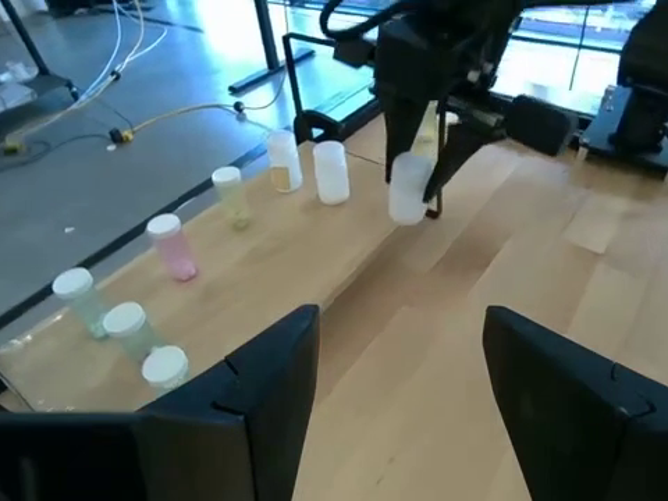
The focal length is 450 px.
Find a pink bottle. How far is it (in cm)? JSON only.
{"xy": [166, 227], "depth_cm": 38.2}
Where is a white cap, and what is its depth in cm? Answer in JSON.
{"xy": [73, 283], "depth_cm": 34.0}
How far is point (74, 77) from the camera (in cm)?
313.1
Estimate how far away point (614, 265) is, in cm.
46.1
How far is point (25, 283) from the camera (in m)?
1.735
